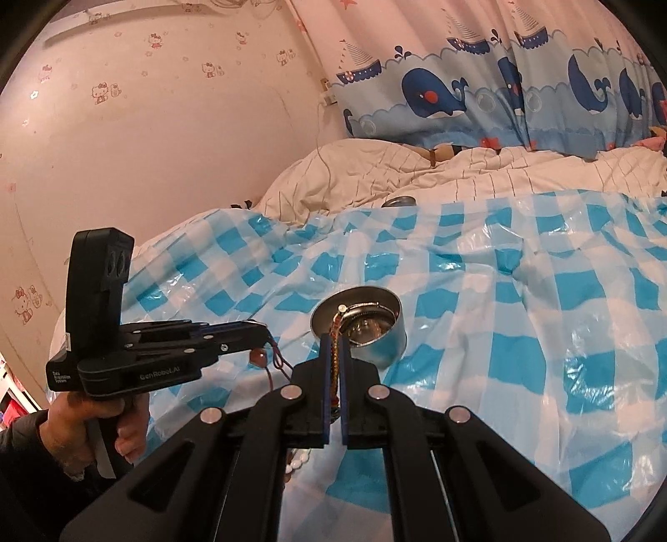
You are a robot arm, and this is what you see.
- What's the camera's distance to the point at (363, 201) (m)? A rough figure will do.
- About 0.82 metres
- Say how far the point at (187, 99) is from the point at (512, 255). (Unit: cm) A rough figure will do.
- About 118 centimetres
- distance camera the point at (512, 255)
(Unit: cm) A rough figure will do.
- About 31 centimetres
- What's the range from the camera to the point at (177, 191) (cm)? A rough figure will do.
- About 77 centimetres
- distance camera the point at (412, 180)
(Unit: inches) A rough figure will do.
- About 31 inches
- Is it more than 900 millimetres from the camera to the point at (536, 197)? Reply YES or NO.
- NO
